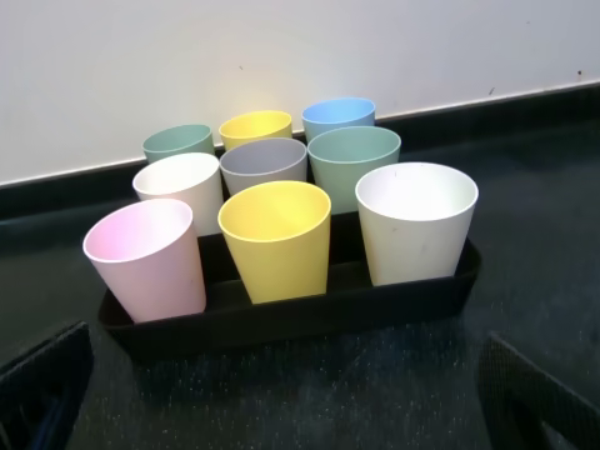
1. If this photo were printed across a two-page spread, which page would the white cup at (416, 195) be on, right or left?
right
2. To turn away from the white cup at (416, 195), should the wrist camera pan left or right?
left
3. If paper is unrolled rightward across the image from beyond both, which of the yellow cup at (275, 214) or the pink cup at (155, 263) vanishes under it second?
the yellow cup
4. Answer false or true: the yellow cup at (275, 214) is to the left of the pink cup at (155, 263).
false
